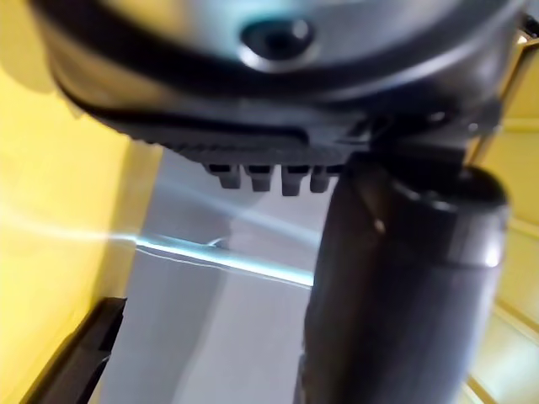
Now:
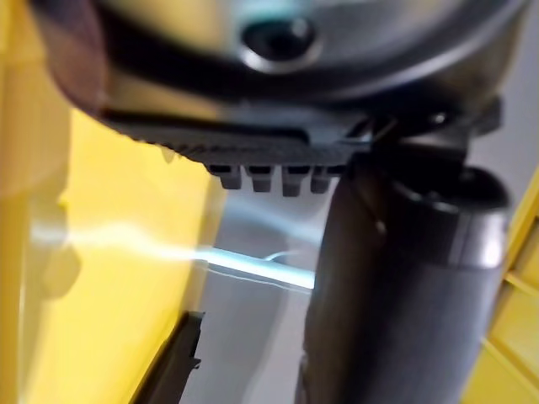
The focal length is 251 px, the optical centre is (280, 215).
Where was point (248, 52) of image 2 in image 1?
moved
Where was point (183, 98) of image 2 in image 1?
moved
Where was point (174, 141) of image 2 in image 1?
on the gripper
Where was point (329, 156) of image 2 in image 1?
on the gripper
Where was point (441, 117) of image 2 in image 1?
on the gripper
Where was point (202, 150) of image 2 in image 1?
on the gripper
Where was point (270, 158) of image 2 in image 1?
on the gripper
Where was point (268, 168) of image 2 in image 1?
on the gripper
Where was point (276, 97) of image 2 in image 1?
on the gripper
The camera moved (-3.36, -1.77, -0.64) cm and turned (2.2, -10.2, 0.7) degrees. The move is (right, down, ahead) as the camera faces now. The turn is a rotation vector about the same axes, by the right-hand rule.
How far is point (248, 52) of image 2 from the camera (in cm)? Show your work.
In image 1: it moved, so can't triangulate
Depth by eye ≈ 4.5 cm
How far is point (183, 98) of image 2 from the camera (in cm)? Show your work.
In image 1: it moved, so can't triangulate
Depth by eye ≈ 4.9 cm
